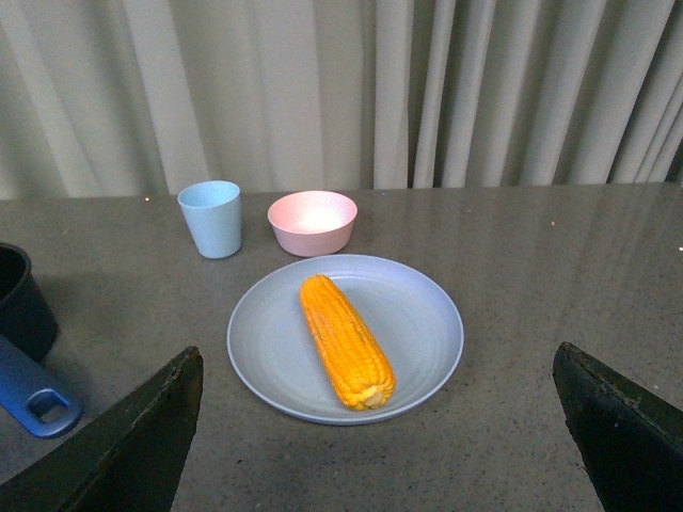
**Before approaching the pot handle at (x=34, y=397), how far must I move horizontally and vertically to be lined up? Measure in centimeters.**
left by 20.3 cm, down by 13.9 cm

**in the cam frame, jaws up or down toward the corn at (x=356, y=365)**
down

**Is the plate at (x=413, y=319) less than 20 cm from where the fingers end?**
nope

**Is the gripper going to be short of the pot handle at (x=34, y=397) even after moving 18 cm in the direction it points?**
nope

**gripper pushed 7.7 cm where it points... still short of the corn at (x=356, y=365)?**
yep

